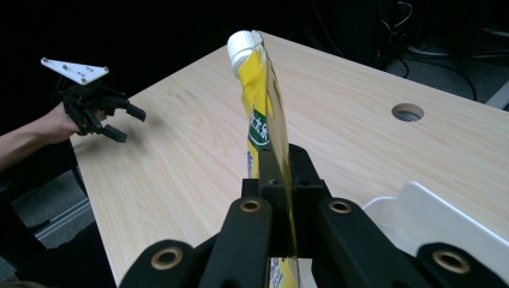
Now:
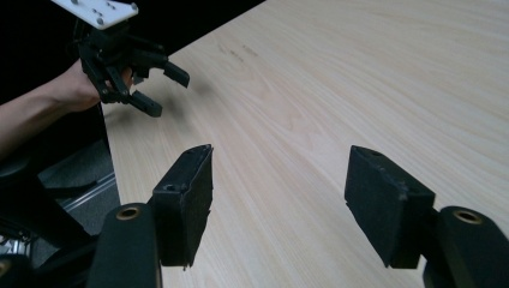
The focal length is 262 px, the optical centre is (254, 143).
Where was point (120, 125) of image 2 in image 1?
[89, 153]
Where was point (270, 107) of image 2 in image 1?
[203, 132]
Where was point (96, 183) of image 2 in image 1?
[49, 222]
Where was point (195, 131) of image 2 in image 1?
[149, 152]
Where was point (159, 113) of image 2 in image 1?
[124, 139]
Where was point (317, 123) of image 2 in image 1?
[232, 140]
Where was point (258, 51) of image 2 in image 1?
[196, 94]
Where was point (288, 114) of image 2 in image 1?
[214, 136]
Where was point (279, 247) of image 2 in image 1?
[203, 216]
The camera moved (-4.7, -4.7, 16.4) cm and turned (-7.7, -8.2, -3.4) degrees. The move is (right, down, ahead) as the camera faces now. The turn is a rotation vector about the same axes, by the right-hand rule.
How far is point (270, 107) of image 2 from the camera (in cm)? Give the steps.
In image 1: (203, 132)
Lens distortion: small
Without the rotation = (203, 132) rotated by (7.7, 8.2, 3.4) degrees = (242, 95)
Parallax in x = 242 − 270 = -28 px
Pixels from centre = 242 − 254 = -12 px
Depth = (focal length × move right − pixels from centre × move ahead) ÷ parallax = (262 × (-4.7) − (-12) × 16.4) ÷ (-28) = (-1231.4 − (-196.8)) ÷ (-28) = -1034.6 ÷ (-28) = 36.9 cm
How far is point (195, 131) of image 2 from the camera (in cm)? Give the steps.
In image 1: (149, 152)
Lens distortion: small
Without the rotation = (149, 152) rotated by (7.7, 8.2, 3.4) degrees = (191, 112)
Parallax in y = 112 − 131 = -19 px
Pixels from centre = 112 − 143 = -31 px
Depth = (focal length × move down − pixels from centre × move ahead) ÷ parallax = (262 × (-4.7) − (-31) × 16.4) ÷ (-19) = (-1231.4 − (-508.4)) ÷ (-19) = -723 ÷ (-19) = 38.1 cm
